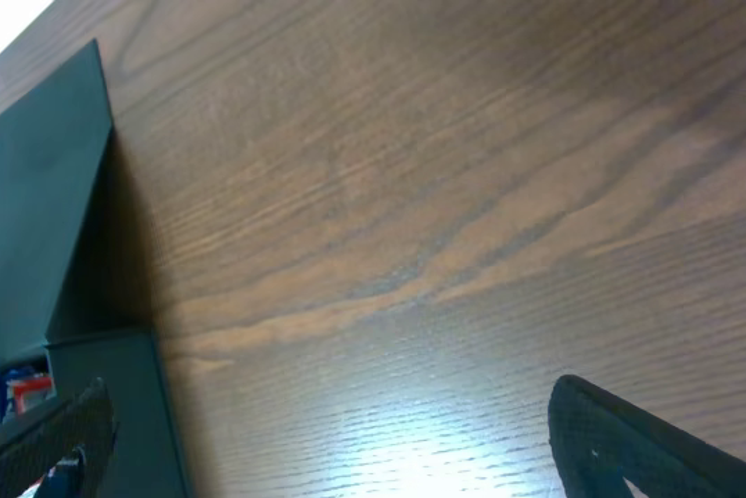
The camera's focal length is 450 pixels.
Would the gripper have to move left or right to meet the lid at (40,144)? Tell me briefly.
Pretty sure it's left.
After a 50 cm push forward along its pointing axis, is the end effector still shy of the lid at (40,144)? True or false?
false
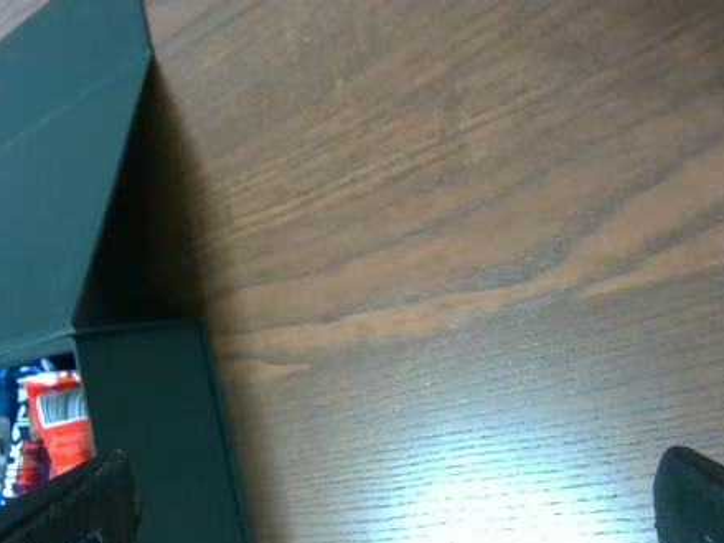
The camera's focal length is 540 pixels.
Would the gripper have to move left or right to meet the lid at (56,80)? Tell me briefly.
Pretty sure it's left.
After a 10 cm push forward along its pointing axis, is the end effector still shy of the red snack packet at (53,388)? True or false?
true
